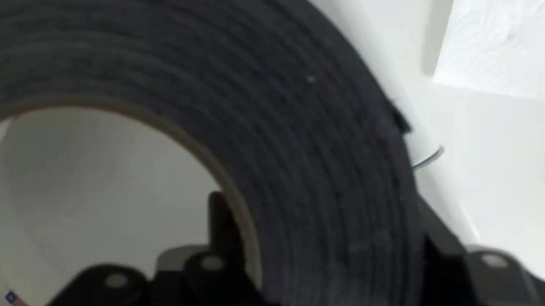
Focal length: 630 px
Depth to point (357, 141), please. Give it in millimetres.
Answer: 132 millimetres.
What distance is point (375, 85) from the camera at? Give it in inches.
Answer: 5.1 inches.
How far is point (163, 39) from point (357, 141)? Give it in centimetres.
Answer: 4.4 centimetres.
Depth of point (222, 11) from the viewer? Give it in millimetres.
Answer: 122 millimetres.
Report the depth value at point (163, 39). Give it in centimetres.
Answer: 12.2 centimetres.
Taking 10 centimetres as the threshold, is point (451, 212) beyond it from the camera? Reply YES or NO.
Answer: YES.
